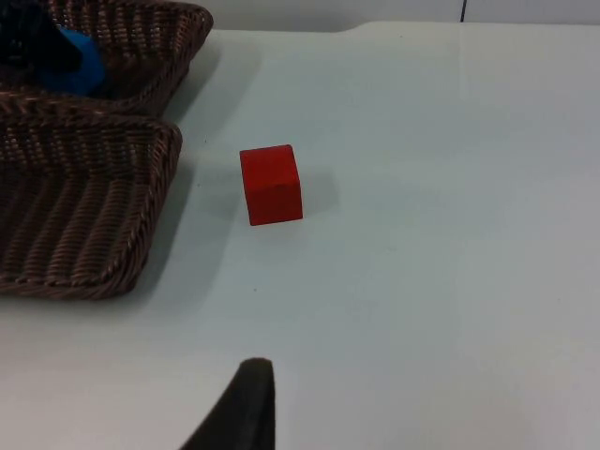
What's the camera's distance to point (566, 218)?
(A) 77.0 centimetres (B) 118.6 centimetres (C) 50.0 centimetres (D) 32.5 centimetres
(C)

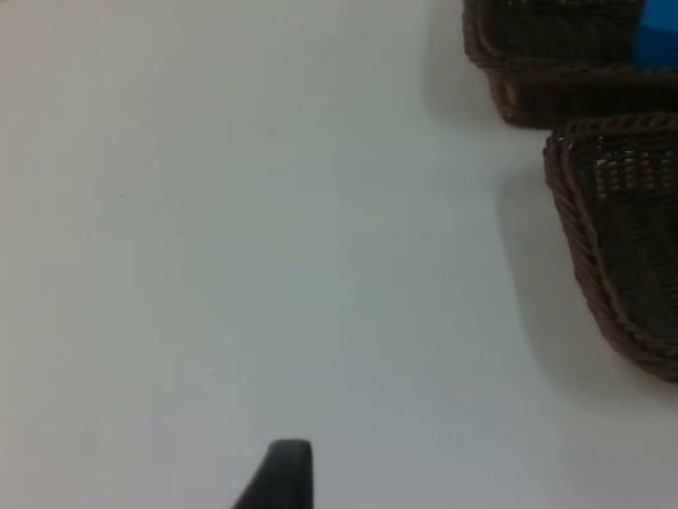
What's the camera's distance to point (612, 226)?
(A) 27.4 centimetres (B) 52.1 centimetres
(B)

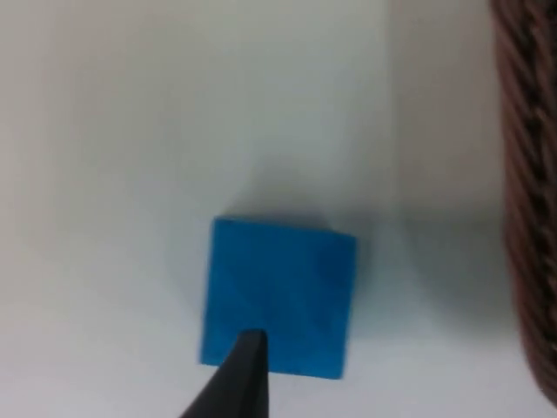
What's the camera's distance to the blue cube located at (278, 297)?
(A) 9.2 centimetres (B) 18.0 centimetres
(B)

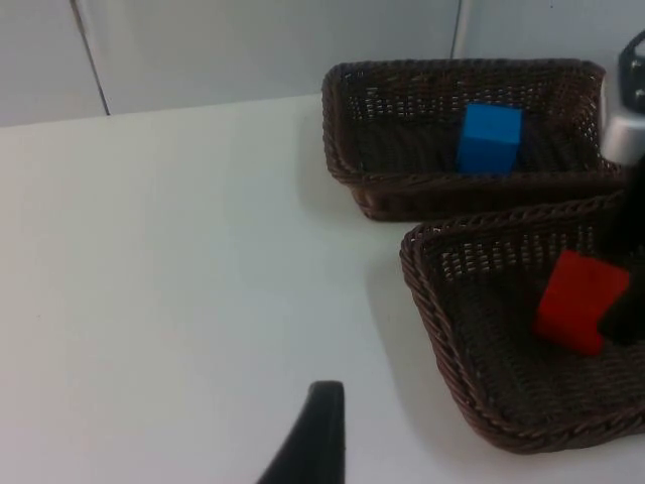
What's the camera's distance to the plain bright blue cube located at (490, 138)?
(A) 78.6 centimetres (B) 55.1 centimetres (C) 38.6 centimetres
(B)

